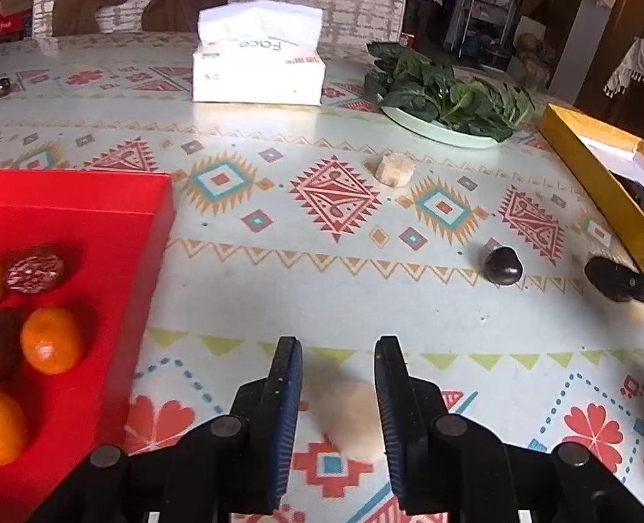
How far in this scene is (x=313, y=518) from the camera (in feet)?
0.499

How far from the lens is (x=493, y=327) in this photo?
24.2 centimetres

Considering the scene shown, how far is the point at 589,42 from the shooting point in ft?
6.906

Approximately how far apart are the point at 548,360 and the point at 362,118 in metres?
0.313

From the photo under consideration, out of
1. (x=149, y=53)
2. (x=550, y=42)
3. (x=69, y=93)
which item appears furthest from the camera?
(x=550, y=42)

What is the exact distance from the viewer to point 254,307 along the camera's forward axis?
229 millimetres

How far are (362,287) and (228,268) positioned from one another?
0.085 meters

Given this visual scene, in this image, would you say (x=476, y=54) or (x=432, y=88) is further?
(x=476, y=54)

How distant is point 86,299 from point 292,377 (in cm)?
16.6

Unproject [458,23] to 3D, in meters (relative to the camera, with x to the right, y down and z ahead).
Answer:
(1.304, -2.295, 3.235)

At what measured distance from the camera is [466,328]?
239 mm

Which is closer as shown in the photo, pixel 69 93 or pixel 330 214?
pixel 330 214

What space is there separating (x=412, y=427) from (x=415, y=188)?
28.6 centimetres

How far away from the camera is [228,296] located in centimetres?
23.2

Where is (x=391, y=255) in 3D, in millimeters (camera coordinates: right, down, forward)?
(48, -4, 276)

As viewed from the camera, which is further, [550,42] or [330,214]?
[550,42]

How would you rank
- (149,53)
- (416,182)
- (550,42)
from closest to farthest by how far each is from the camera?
(416,182), (149,53), (550,42)

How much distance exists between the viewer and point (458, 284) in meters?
0.266

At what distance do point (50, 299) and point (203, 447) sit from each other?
191 millimetres

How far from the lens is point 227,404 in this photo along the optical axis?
186mm

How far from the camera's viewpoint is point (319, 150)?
0.359 meters

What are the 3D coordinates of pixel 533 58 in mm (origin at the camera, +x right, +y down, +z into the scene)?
(1790, -1713, 2758)

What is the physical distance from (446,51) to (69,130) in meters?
3.887
